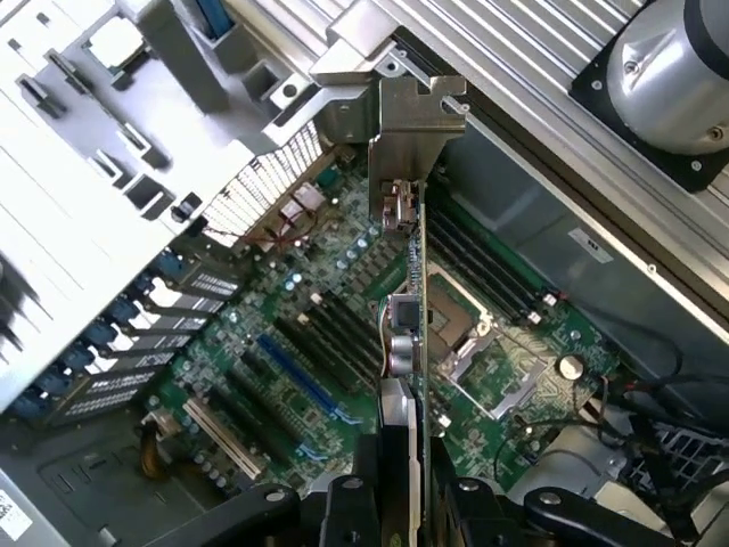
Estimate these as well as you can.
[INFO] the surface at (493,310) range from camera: 15 in
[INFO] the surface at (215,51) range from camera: 16 in
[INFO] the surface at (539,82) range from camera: 17 in
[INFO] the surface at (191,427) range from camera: 15 in
